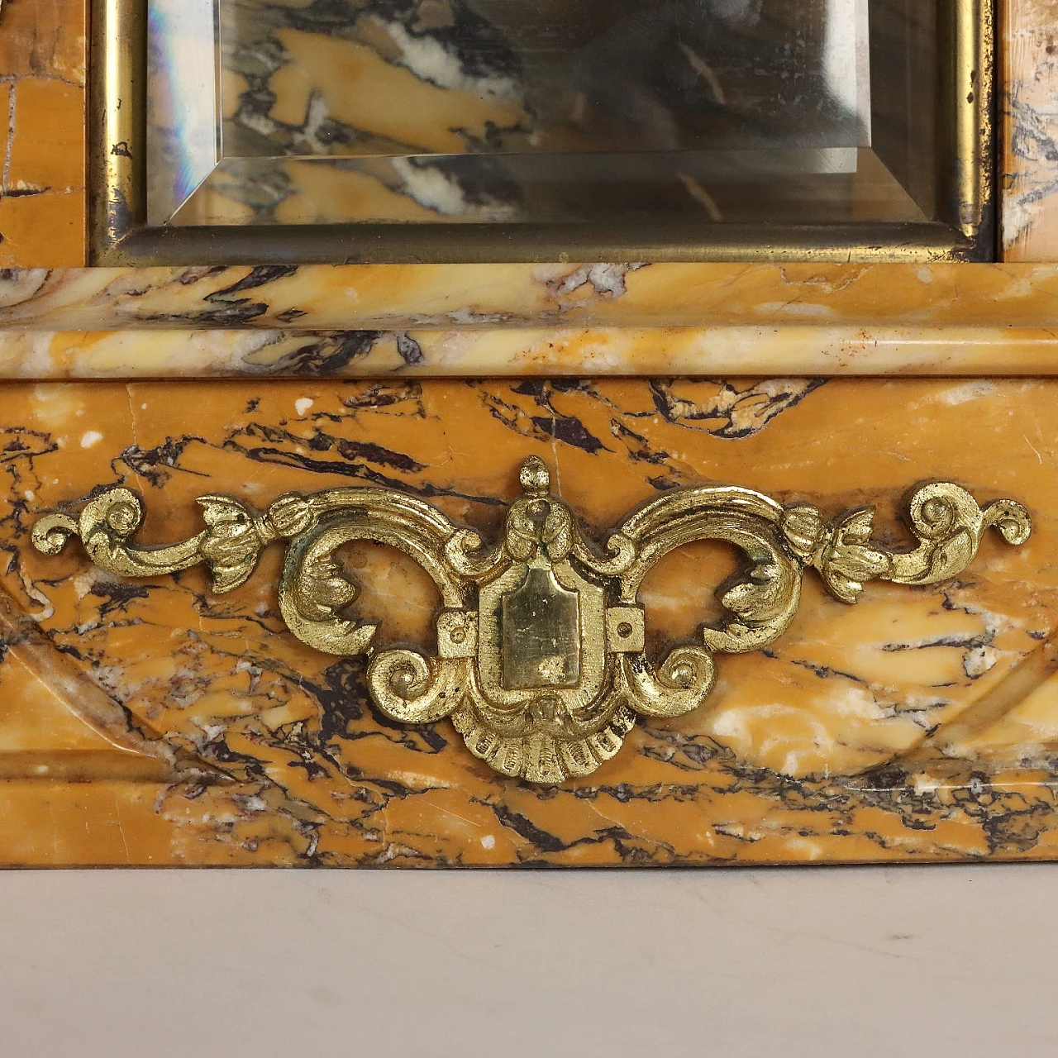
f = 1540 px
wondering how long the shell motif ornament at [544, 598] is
0.138 m
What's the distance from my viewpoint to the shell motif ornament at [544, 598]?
0.217 m
